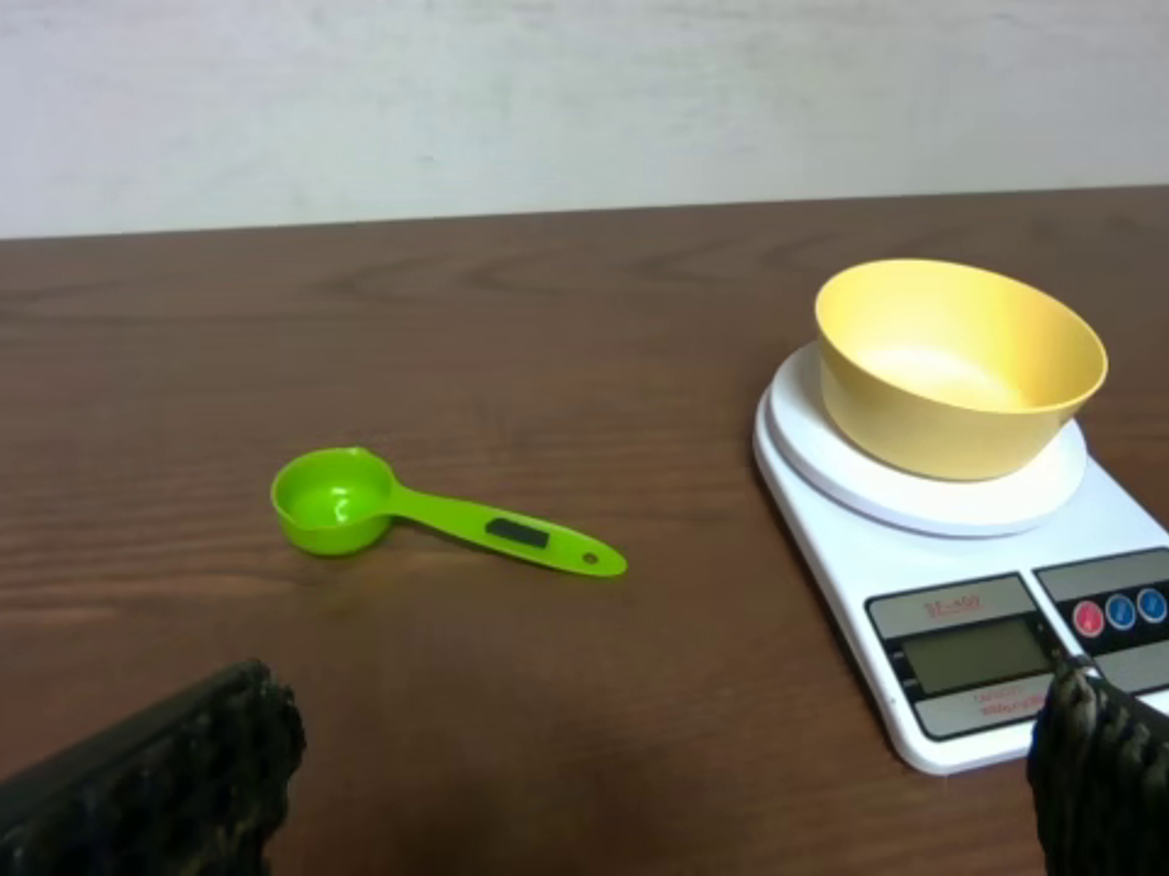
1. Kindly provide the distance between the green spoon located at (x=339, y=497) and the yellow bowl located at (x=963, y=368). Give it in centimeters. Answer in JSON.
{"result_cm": 28.7}
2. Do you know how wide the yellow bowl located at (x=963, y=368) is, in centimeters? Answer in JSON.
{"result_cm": 11.3}
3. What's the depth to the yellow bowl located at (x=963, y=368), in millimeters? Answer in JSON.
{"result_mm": 378}
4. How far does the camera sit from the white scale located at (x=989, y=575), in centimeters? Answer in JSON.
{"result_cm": 30.3}
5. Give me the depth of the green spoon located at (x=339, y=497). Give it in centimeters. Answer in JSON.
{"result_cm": 32.6}
